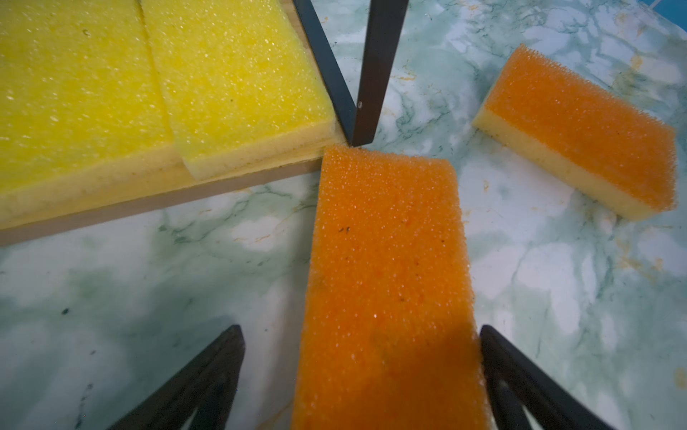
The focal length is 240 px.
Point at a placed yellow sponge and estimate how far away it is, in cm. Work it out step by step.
Position in the image: (249, 105)
Opposite edges: (163, 91), (306, 55)
Size in pixels = sqrt((306 - 163)**2 + (91 - 55)**2) = 147 px
Actual size ~ 6.6 cm
Distance = focal length * actual size / size in pixels = 240 * 6.6 / 147 = 10.8 cm
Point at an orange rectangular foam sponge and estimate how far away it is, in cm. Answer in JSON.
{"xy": [390, 364], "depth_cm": 8.4}
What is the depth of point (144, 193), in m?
0.106
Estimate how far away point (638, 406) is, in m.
0.110
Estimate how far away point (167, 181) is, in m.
0.109
